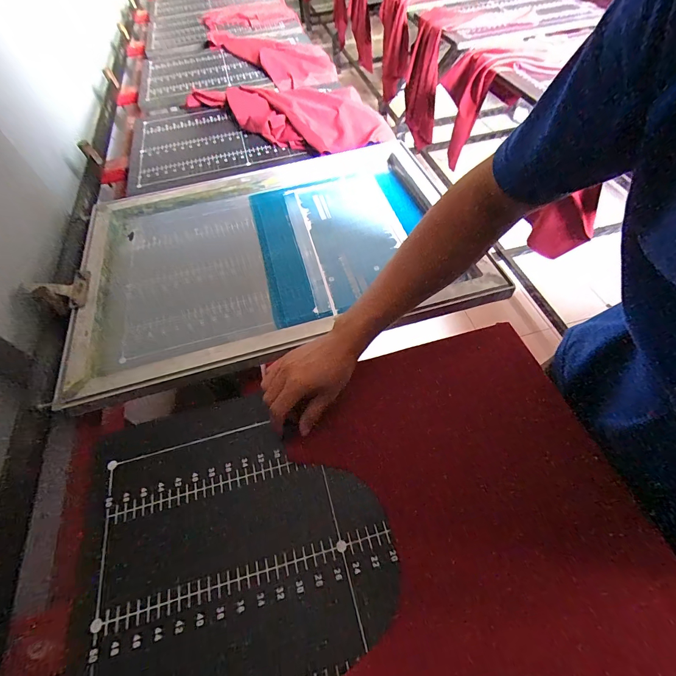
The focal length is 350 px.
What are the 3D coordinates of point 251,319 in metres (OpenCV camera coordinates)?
(-0.139, -0.030, 0.560)

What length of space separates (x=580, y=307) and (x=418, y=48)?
1321 mm

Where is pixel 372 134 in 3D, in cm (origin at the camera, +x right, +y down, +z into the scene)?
(8.4, -49.5, 84.9)

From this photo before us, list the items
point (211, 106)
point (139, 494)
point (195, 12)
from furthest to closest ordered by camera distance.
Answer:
point (195, 12) > point (211, 106) > point (139, 494)

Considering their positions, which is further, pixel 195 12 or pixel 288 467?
pixel 195 12

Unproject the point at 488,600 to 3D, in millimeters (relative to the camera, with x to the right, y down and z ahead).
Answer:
(147, 257, 341)

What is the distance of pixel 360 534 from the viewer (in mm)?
376

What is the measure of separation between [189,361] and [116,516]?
0.648 feet

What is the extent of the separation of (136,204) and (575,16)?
1756 mm

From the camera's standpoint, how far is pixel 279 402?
16.17 inches

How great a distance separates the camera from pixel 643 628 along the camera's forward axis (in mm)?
300

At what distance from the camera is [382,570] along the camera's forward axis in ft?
1.171

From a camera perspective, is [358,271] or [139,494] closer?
[139,494]

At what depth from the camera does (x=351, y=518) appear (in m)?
0.386

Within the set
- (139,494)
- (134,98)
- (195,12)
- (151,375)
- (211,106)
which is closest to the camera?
(139,494)

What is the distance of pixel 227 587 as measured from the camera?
0.355m

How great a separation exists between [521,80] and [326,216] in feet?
3.029

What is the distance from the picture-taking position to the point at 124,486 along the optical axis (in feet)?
1.362

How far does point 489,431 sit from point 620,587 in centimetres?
17.4

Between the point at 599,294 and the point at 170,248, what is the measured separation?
5.807 feet

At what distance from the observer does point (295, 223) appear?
2.299 feet

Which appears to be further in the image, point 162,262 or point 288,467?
point 162,262

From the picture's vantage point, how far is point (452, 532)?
376mm
